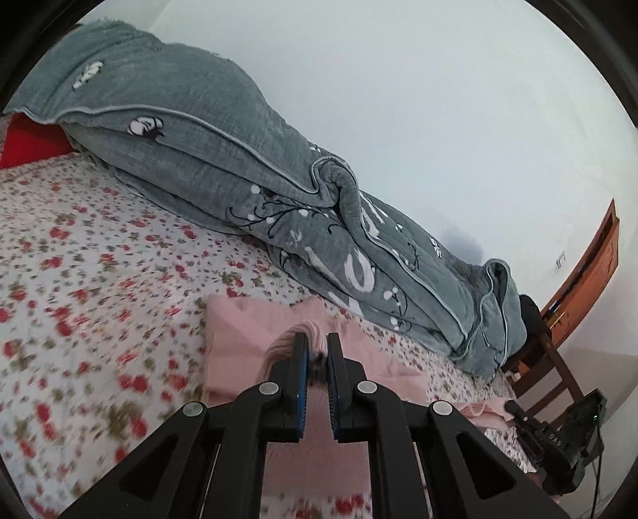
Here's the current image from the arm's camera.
Between the pink knit garment seen at (243, 343) and the rolled grey-green quilt seen at (239, 160), the one that lies farther from the camera is the rolled grey-green quilt.
When the point at (338, 68) and the point at (226, 139) are compared by distance to the camera, the closer is the point at (226, 139).
The estimated depth of the point at (450, 271) from the camera is 71.1 centimeters.
